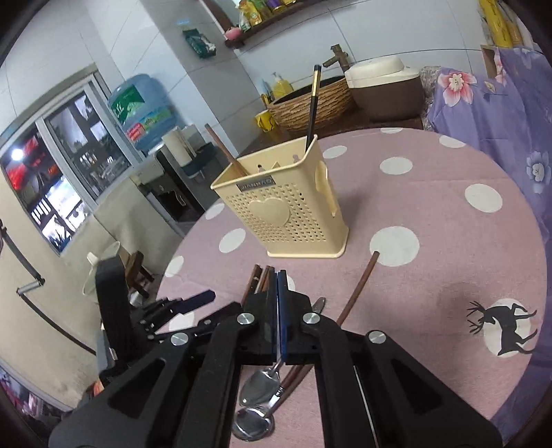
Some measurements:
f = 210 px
Query: Quick one: depth of pixel 373,70?
Result: Somewhere near 41.5 centimeters.
Query: Quick one: depth of pixel 176,341?
Result: Somewhere near 6.1 centimeters.
Query: Quick one: depth of pixel 284,399?
Result: Somewhere near 17.3 centimeters.
Query: Quick one: depth of pixel 189,285?
Result: Somewhere near 41.3 centimeters.
Query: Quick one: depth of pixel 397,190?
Result: Somewhere near 32.5 centimeters.
Query: Quick one: depth of pixel 117,146?
Result: Somewhere near 93.8 centimeters.
